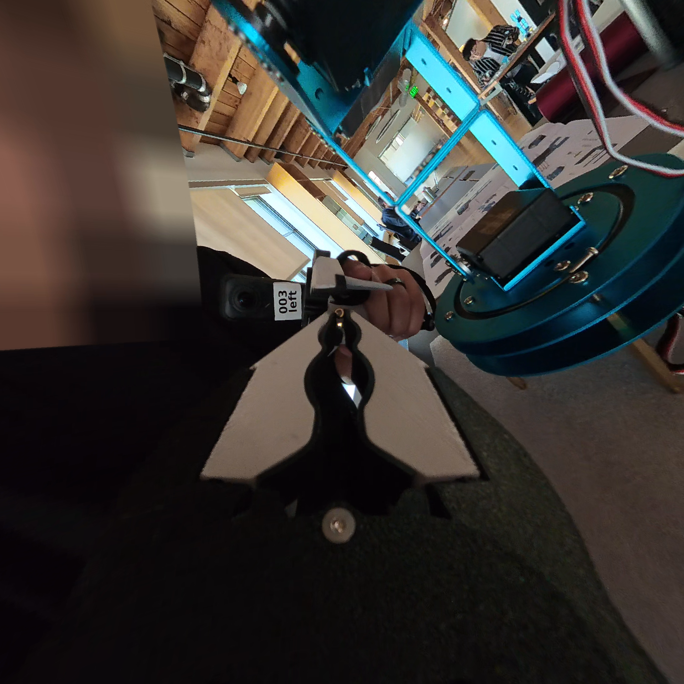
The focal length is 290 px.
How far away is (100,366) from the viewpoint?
0.26m

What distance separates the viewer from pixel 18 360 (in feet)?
0.77

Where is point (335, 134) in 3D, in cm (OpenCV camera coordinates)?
(-0.3, -10.3, 14.2)

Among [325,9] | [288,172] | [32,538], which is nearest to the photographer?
[325,9]

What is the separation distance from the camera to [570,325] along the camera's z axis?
0.378 feet

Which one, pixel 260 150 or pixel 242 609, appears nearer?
pixel 242 609

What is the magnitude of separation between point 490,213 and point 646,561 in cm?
16.3

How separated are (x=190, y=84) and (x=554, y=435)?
3.43 meters

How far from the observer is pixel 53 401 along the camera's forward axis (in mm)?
233

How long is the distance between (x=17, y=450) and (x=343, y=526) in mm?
284

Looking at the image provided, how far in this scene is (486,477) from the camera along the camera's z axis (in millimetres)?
63

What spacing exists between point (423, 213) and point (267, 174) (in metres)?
2.70

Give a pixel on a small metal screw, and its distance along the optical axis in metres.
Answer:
(338, 314), 0.134 metres

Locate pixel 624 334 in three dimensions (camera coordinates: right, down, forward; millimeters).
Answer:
(111, -3, 112)

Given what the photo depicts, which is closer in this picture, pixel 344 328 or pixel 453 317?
pixel 344 328

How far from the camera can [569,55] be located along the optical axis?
9.9 cm

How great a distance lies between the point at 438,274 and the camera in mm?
472

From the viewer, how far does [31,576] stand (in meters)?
0.18
